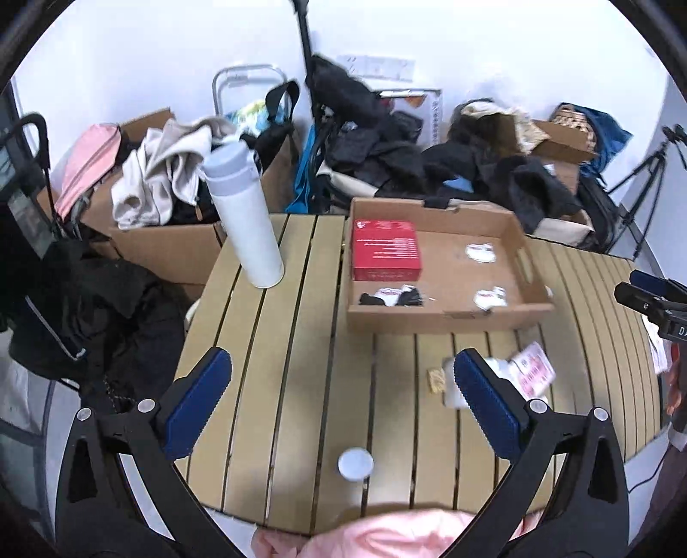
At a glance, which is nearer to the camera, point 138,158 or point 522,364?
point 522,364

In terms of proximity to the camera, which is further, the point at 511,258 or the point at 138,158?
the point at 138,158

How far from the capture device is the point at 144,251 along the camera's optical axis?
0.549 metres

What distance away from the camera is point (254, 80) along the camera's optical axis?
0.711 metres

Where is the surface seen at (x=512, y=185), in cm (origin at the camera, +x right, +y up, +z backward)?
(36.4, 18.6, -45.3)

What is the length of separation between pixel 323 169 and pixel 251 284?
0.316 m

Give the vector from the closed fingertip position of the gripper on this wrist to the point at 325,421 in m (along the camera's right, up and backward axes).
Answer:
(-0.019, -0.150, -0.165)

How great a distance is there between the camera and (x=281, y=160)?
674mm

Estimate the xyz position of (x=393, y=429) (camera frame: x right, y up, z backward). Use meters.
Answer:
(0.066, -0.194, -0.284)

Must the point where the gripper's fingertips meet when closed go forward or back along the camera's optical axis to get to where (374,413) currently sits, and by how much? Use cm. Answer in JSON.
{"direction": "forward", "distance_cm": 16.7}

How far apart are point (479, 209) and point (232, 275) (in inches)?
17.80

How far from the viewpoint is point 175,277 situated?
61.9 cm

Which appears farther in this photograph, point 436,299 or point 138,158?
point 138,158

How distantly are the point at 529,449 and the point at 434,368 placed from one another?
12.09 inches

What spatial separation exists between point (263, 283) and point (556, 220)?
66.6 cm

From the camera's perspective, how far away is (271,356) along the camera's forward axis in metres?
0.344

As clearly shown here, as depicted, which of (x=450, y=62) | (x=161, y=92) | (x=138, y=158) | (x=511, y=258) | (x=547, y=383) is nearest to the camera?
(x=547, y=383)

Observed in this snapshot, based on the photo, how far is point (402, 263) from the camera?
38.6cm

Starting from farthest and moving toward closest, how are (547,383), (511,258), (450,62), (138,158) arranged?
(450,62) > (138,158) > (511,258) > (547,383)

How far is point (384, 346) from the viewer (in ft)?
1.154

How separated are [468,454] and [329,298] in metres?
0.304

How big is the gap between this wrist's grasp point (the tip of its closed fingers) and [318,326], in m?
0.246

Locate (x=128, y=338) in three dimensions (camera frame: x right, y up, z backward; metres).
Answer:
(-0.533, -0.164, -0.489)

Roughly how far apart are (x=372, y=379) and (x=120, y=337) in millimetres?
596

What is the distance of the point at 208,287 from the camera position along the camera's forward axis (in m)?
0.412

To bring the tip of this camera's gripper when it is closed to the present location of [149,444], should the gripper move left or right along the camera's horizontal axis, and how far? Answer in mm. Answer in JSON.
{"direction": "left", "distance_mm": 50}

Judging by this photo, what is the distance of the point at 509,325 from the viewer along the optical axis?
339mm
